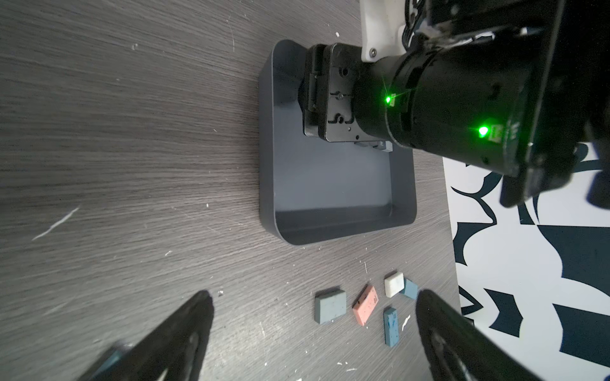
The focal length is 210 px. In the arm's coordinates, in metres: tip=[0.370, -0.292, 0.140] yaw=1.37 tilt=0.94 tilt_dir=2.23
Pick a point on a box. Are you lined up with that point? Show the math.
Box: at (330, 184)
Going straight down, the gripper lands at: (217, 267)
Error right in the image ≈ 0.137 m
Error up in the image ≈ 0.083 m
Image right, in the arm's axes = (cos(yaw), sin(yaw)) = (cos(1.37), sin(1.37)) = (0.199, 0.980)
Image up, in the arm's axes = (-sin(yaw), cos(yaw)) = (-0.980, 0.199)
Move = error right × image right + error up × image up = 0.137 × (0.199, 0.980) + 0.083 × (-0.980, 0.199) = (-0.054, 0.151) m
New position = tip + move = (0.370, -0.292) + (-0.054, 0.151) = (0.316, -0.141) m
Length of the move = √((-0.054)² + 0.151²) = 0.160 m
Lined up (within 0.02 m)? 0.160 ≥ 0.02, so no
